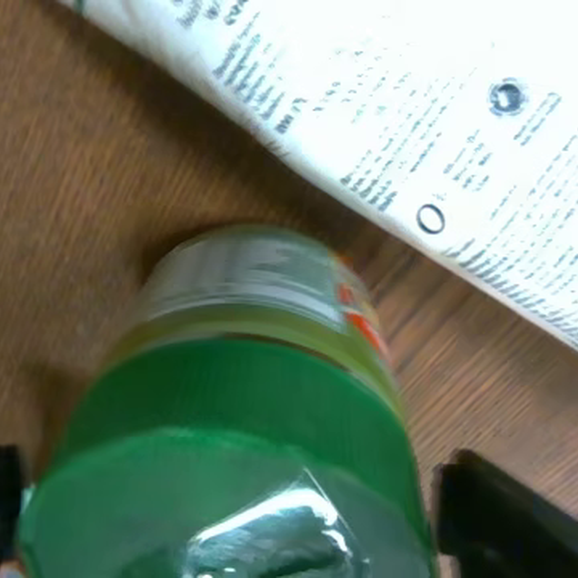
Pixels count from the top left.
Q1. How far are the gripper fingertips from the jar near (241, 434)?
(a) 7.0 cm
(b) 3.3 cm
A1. (b)

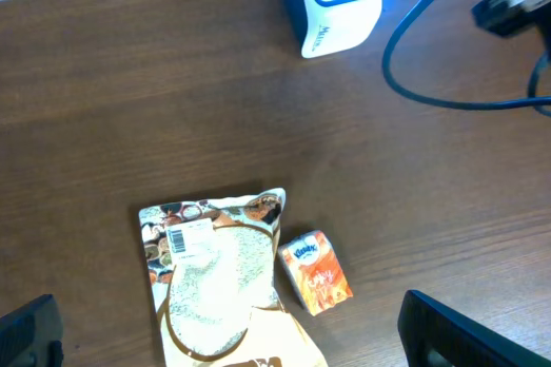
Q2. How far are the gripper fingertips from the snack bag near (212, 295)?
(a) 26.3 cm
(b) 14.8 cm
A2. (a)

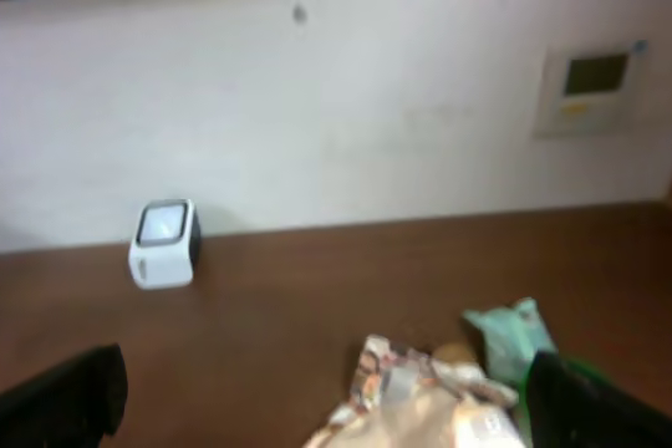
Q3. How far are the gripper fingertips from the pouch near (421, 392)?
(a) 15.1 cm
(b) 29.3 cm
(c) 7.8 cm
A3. (b)

